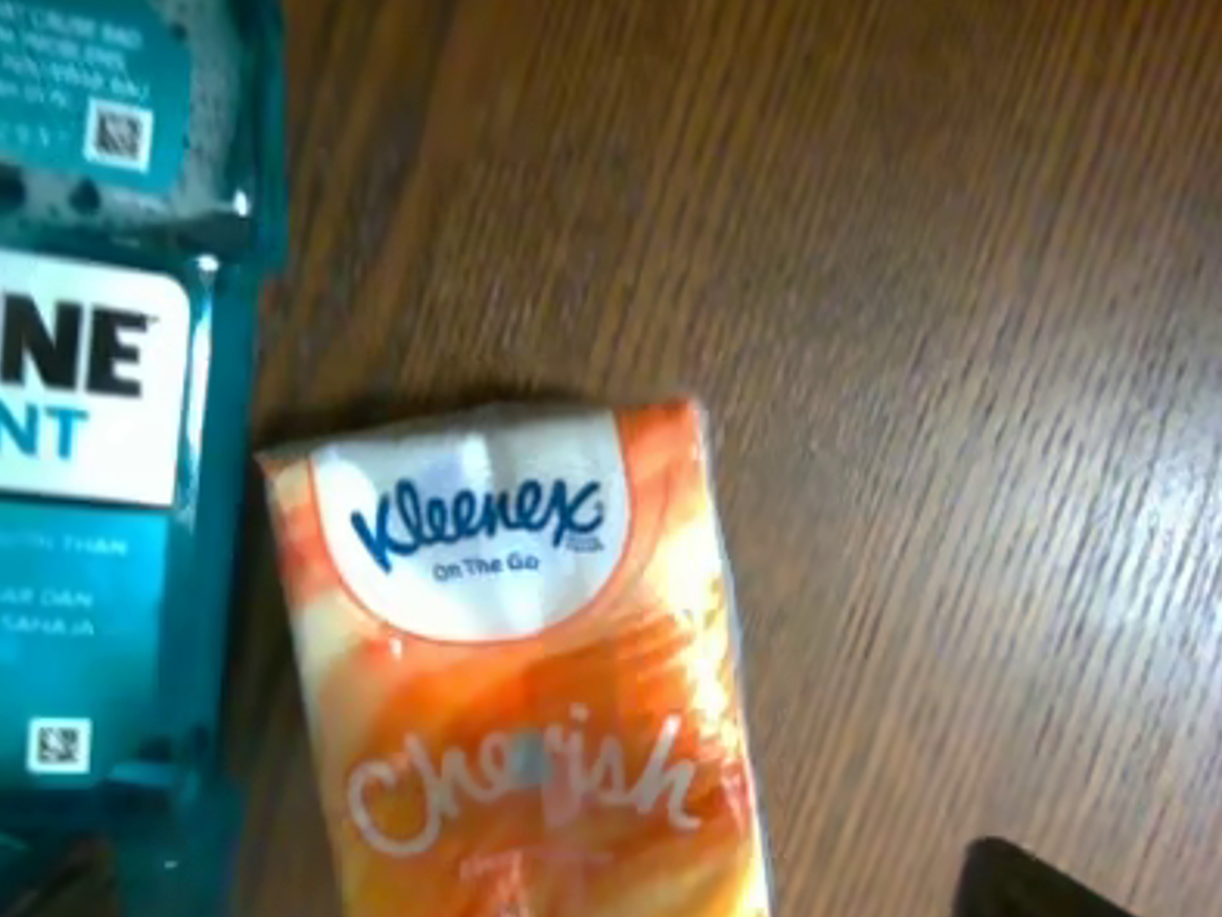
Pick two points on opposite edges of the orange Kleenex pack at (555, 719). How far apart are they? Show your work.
Physical size ≈ 5.0 cm
Endpoints: (316, 760), (740, 689)
Apparent size = √((740 - 316)² + (760 - 689)²) = 430 px
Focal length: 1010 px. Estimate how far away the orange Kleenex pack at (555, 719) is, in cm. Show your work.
Depth = focal length · physical size / apparent size = 1010 · 5.0 / 430 = 11.7 cm
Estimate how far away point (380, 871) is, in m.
0.12
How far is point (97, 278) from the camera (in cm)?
10.5
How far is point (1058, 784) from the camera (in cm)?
15.1
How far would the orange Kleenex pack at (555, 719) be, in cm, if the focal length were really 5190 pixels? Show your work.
Depth = focal length · physical size / apparent size = 5190 · 5.0 / 430 = 60.3 cm
